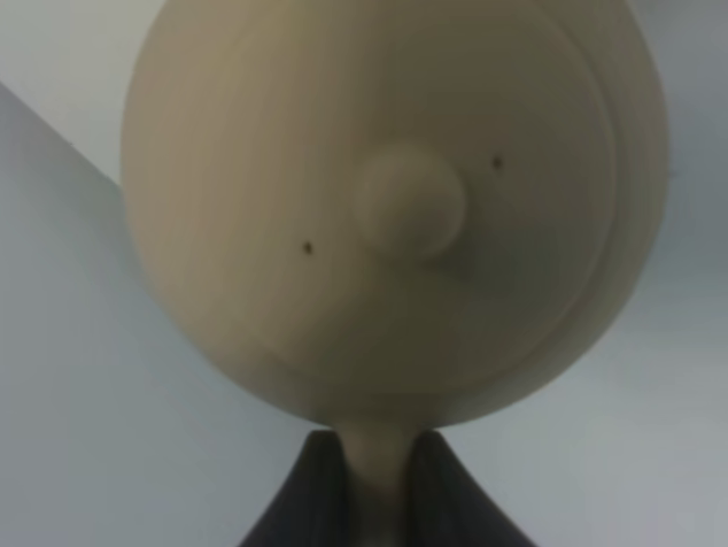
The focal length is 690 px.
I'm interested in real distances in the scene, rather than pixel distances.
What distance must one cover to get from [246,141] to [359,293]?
25mm

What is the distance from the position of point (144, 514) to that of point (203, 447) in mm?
42

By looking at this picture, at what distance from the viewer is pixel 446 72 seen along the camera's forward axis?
88 mm

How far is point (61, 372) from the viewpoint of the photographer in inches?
13.71

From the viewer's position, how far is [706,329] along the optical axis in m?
0.22

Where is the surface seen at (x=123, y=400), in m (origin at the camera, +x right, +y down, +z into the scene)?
(-0.122, 0.064, 0.357)

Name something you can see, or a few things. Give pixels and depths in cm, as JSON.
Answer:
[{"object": "brown teapot", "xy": [393, 205], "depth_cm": 9.1}]

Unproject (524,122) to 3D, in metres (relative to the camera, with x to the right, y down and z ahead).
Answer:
(0.021, -0.020, 0.092)

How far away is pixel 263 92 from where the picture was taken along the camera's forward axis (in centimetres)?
9.0

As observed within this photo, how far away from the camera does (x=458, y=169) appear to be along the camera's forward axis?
91mm

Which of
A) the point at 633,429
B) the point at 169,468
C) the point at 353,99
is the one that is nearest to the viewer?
the point at 353,99

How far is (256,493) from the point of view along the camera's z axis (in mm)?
374

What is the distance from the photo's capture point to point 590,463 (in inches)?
11.67

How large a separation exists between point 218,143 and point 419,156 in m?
0.03

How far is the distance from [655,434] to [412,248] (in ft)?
0.69

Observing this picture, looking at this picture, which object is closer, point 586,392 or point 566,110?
point 566,110

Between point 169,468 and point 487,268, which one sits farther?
point 169,468

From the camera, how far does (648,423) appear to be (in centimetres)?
26.1
